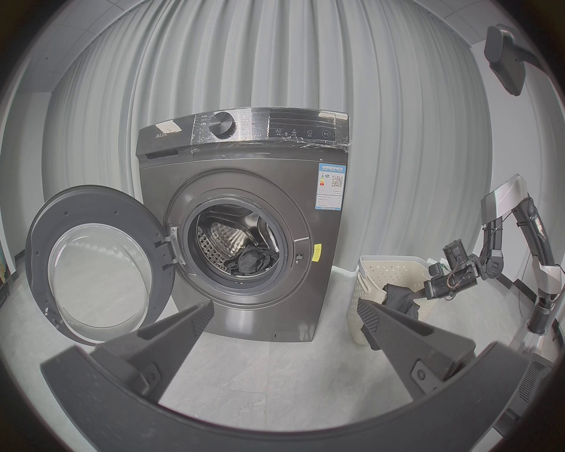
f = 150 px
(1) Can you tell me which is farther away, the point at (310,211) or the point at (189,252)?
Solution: The point at (189,252)
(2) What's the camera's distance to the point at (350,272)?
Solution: Around 108.8 cm
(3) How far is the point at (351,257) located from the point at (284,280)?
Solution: Around 79.2 cm
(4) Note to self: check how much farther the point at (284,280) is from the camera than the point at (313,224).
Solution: Around 6.6 cm
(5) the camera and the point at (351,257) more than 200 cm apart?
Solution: No
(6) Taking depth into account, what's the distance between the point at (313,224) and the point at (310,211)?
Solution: Around 3.6 cm
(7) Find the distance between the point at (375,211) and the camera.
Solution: Around 96.0 cm
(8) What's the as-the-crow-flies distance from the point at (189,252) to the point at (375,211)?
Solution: Around 109.2 cm
